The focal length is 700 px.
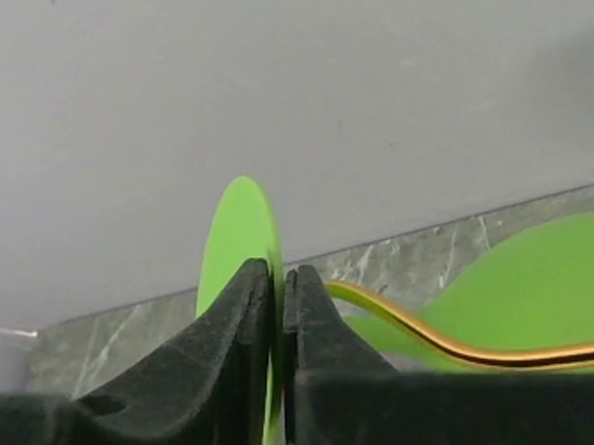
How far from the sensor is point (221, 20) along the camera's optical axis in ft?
0.91

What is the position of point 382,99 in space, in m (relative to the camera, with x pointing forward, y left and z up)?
(0.332, -0.041, 0.059)

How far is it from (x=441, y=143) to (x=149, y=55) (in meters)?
0.16

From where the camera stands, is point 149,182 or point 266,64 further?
point 149,182

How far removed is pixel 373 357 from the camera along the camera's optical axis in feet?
0.31

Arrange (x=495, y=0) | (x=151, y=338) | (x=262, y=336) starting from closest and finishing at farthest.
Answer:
1. (x=262, y=336)
2. (x=495, y=0)
3. (x=151, y=338)

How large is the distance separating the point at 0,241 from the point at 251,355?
476 millimetres

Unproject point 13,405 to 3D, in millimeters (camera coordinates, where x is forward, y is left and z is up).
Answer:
(34, 14, -9)

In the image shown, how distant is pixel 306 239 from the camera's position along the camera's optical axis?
1.640ft

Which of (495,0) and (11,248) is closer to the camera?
(495,0)

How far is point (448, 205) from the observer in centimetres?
43.9

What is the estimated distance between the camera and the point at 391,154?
1.250 feet

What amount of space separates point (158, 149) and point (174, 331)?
0.27 meters

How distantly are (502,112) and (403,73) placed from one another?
6.1cm

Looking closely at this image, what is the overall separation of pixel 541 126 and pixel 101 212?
28.3 cm

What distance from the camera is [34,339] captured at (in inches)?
29.99

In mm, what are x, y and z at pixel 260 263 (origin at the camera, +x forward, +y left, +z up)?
(142, 7, -8)

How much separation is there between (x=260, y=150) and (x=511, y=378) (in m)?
0.35

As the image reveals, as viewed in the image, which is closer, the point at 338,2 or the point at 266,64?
the point at 338,2

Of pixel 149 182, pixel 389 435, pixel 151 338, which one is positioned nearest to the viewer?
pixel 389 435

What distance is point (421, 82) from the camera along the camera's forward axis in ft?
1.04

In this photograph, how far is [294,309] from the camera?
4.42 inches

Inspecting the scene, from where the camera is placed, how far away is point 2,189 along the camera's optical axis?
43.4 centimetres
